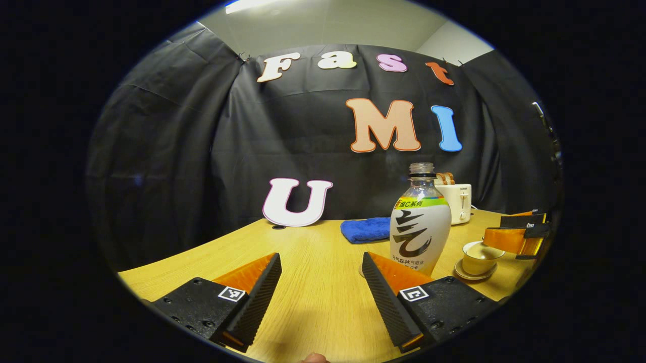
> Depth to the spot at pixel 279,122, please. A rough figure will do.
28 inches from the camera.
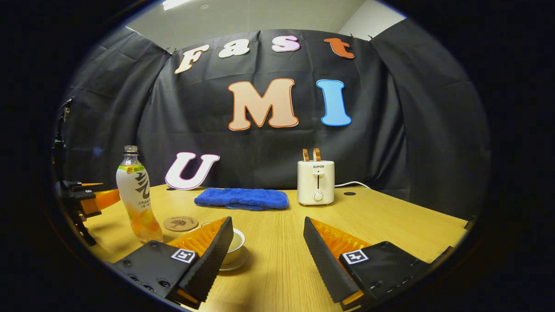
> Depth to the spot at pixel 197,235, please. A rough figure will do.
4 inches from the camera.
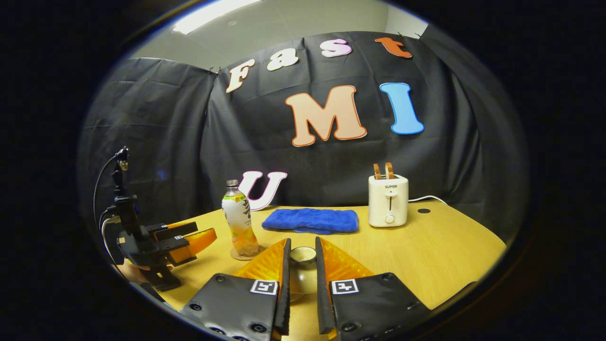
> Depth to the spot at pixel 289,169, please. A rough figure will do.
33 inches from the camera.
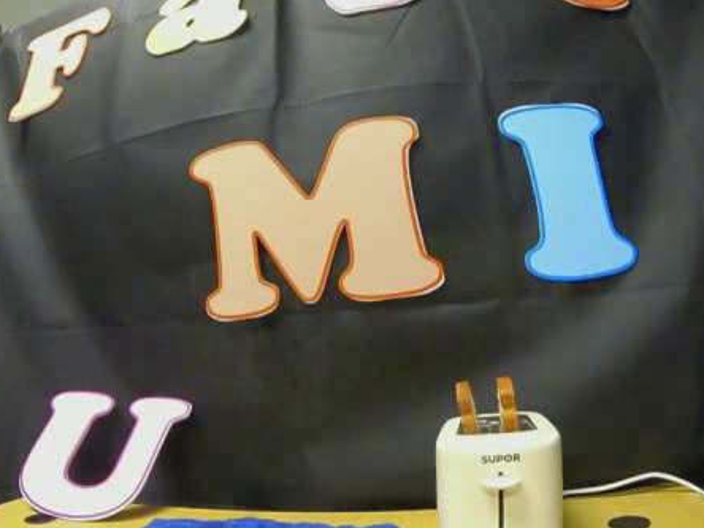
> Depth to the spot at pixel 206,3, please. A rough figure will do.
41 inches from the camera.
